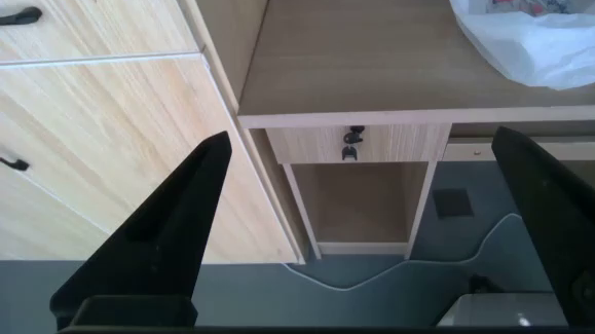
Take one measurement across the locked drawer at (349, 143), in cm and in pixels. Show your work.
True size: about 28.0 cm
Opposite edges: (273, 145), (445, 142)
Apparent size = sqrt((445 - 273)^2 + (145 - 142)^2) = 172 px
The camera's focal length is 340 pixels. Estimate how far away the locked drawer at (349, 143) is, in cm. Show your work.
Distance from the camera = focal length * true size / apparent size = 340 * 28.0 / 172 = 55.3 cm
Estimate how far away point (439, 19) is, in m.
0.593
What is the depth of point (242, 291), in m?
1.031
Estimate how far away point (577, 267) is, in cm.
8.7
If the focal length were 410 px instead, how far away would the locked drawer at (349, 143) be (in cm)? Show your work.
Distance from the camera = focal length * true size / apparent size = 410 * 28.0 / 172 = 66.7 cm
